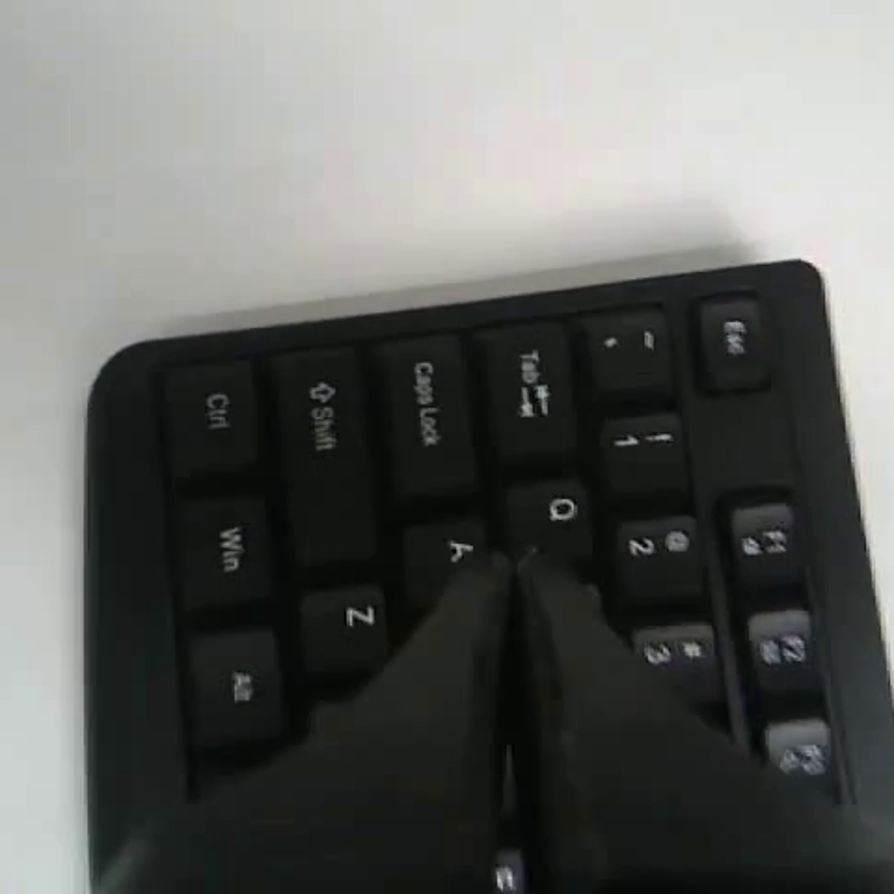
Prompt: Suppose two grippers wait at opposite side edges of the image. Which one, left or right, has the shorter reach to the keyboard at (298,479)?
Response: left

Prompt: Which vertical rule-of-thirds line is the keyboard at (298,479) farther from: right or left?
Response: right

